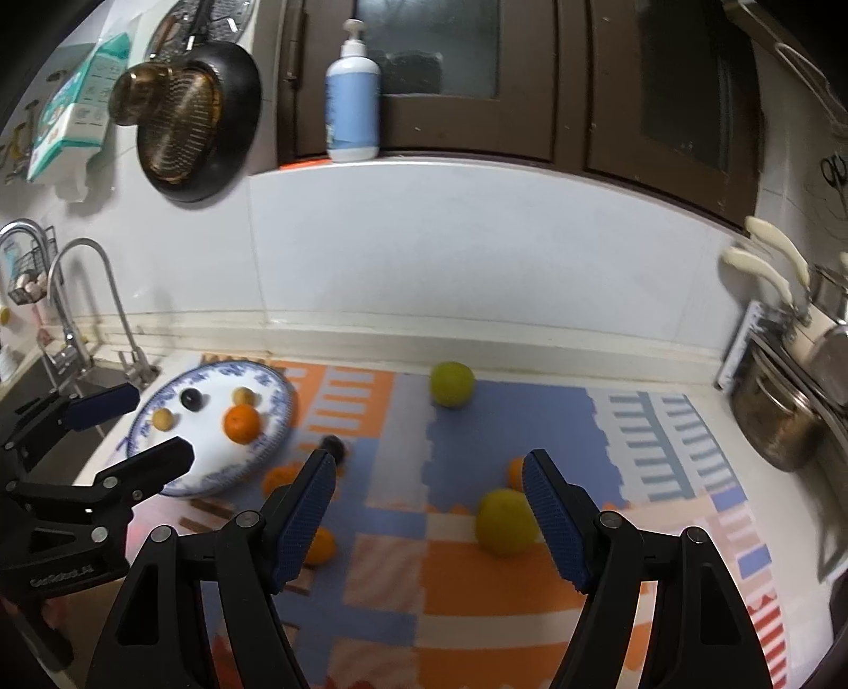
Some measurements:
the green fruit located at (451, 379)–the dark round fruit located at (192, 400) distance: 11.9 inches
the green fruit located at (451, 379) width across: 1.8 inches
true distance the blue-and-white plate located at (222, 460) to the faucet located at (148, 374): 10.9 inches
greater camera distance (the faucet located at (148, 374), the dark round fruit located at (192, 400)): The faucet
